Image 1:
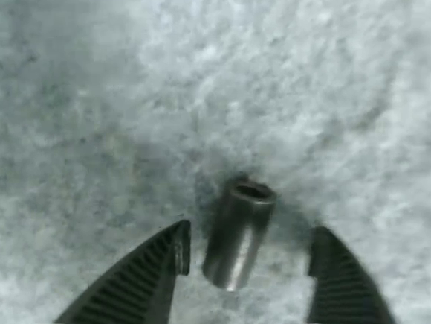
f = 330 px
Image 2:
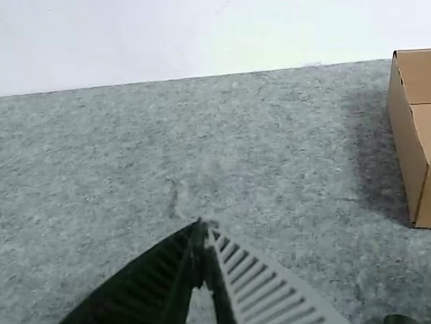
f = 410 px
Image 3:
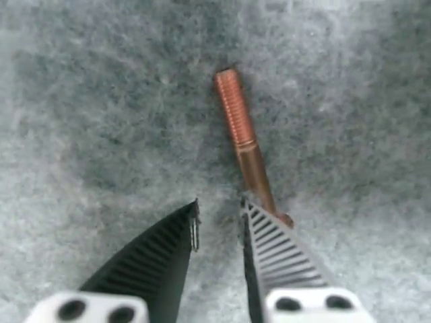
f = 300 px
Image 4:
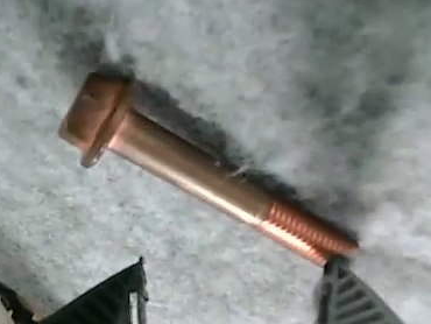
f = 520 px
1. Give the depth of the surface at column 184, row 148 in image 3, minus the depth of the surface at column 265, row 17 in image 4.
0.031 meters
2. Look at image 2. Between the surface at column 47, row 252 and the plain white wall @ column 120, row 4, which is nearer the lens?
The surface at column 47, row 252
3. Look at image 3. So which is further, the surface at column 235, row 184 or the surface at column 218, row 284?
The surface at column 218, row 284
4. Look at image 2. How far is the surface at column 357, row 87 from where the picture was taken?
About 0.394 meters
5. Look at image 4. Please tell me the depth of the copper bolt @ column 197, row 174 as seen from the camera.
About 0.128 meters
